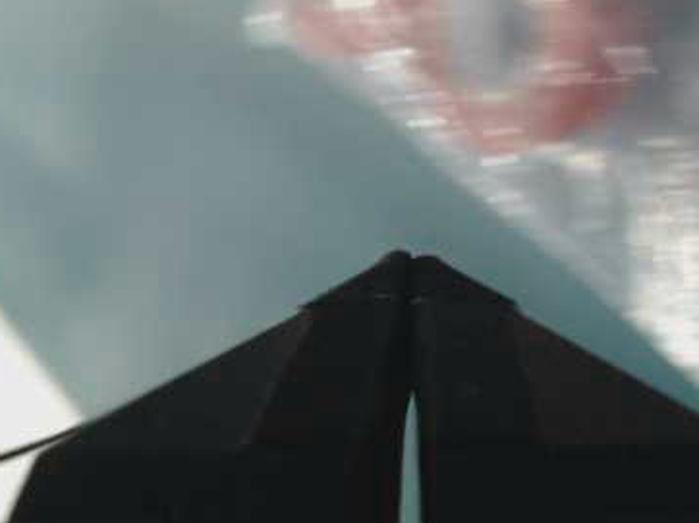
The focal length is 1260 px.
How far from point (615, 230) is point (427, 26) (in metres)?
0.072

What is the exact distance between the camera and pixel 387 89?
325 millimetres

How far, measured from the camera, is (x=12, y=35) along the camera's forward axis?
20.60 inches

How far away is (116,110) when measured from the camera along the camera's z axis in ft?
1.513

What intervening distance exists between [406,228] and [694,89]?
0.102 meters

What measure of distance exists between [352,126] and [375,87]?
1.7 centimetres

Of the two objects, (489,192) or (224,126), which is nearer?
(489,192)

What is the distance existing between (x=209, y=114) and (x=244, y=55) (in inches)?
1.29

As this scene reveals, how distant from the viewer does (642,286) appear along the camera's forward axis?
10.65 inches

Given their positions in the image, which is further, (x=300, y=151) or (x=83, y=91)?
(x=83, y=91)

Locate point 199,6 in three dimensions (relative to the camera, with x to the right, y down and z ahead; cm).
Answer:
(-4.7, -8.0, 39.6)

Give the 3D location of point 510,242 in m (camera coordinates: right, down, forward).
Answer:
(0.039, -0.005, 0.300)

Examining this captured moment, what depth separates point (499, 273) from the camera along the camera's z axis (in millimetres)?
306

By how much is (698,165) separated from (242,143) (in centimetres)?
17.6

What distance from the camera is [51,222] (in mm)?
536

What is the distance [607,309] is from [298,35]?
12.7 cm

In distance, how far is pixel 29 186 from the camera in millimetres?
544

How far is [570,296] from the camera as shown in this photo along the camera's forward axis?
289 mm

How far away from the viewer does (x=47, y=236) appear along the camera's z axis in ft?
1.774

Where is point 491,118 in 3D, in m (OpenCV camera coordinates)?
(0.034, -0.034, 0.295)
